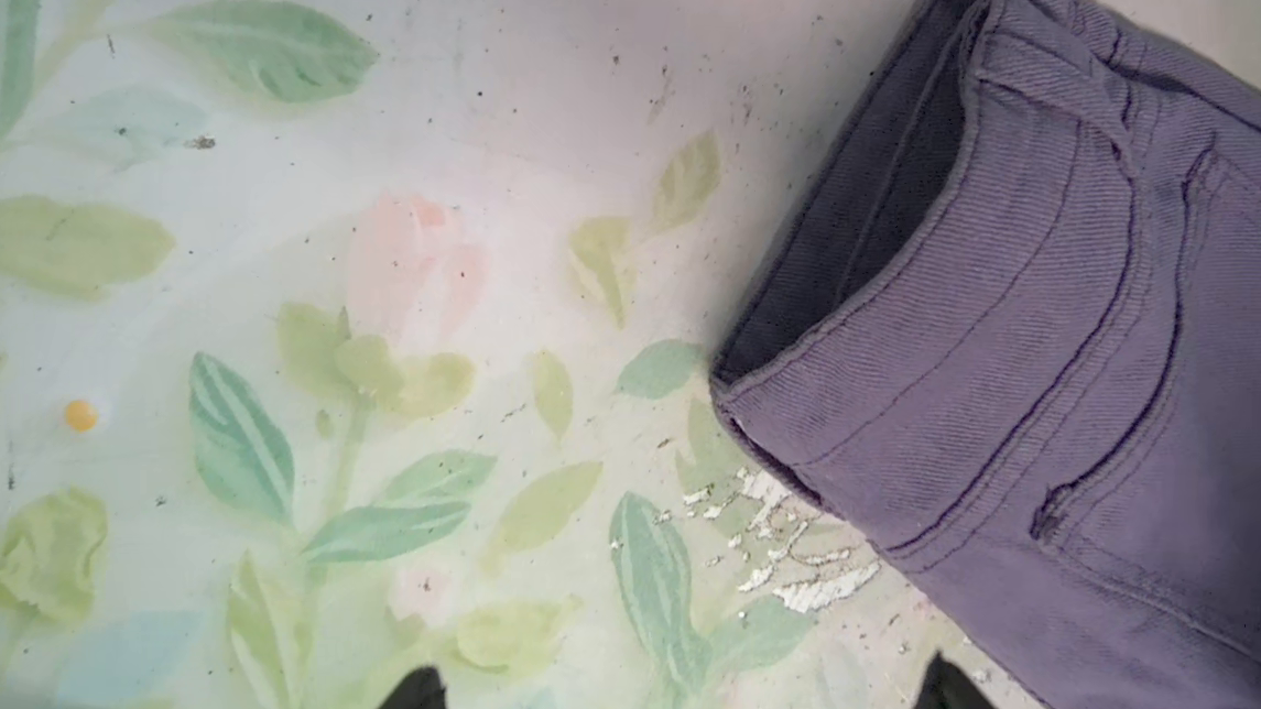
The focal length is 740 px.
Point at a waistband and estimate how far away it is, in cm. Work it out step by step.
Pixel: (1077, 326)
Opposite edges: (805, 496), (1103, 11)
Span in pixels = √((1103 - 805)² + (496 - 11)²) = 569 px
True span ≈ 17.0 cm
Distance from the camera = focal length × true span / span in pixels = 740 × 17.0 / 569 = 22.1 cm
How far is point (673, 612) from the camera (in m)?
0.23
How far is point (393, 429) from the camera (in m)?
0.21
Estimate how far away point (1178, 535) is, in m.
0.23
